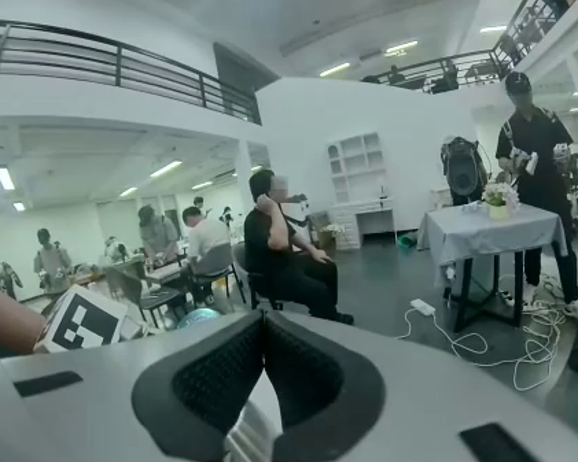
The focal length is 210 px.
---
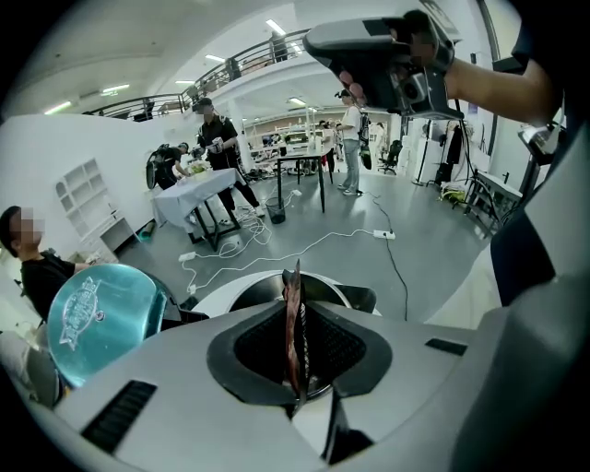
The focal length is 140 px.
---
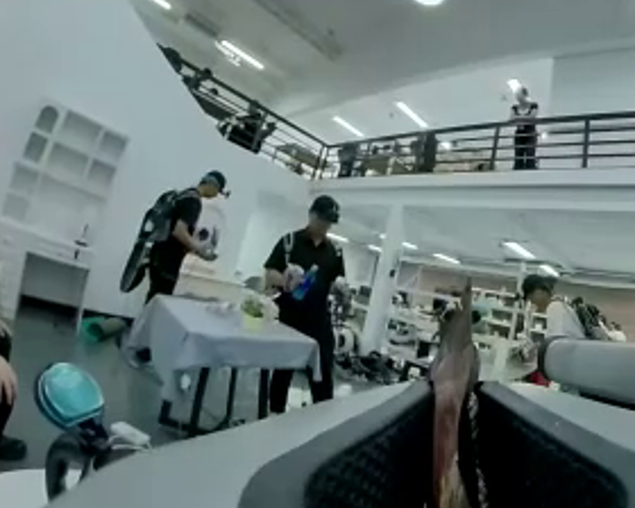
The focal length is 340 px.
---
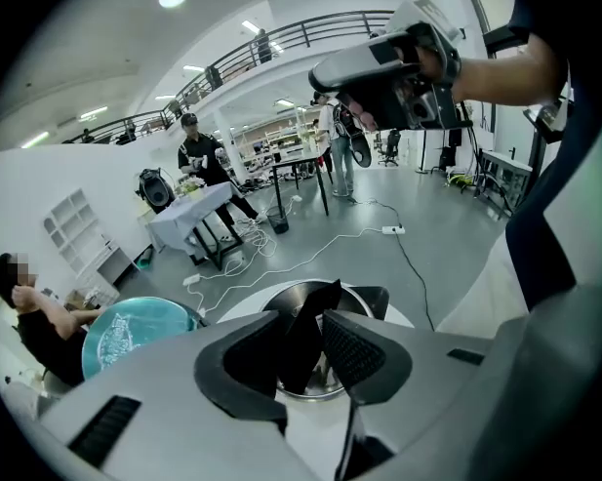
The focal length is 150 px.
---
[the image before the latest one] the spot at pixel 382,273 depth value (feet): 18.9
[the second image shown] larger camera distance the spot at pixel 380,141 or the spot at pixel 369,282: spot at pixel 380,141
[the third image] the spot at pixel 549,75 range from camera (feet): 14.7
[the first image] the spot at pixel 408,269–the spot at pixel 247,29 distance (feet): 21.8
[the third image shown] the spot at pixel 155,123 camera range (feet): 13.8
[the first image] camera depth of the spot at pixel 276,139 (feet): 14.7
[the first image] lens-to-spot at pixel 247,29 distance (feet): 13.3
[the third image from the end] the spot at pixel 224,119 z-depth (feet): 4.5
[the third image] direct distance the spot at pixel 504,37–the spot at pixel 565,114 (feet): 6.3
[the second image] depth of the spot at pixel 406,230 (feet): 5.1
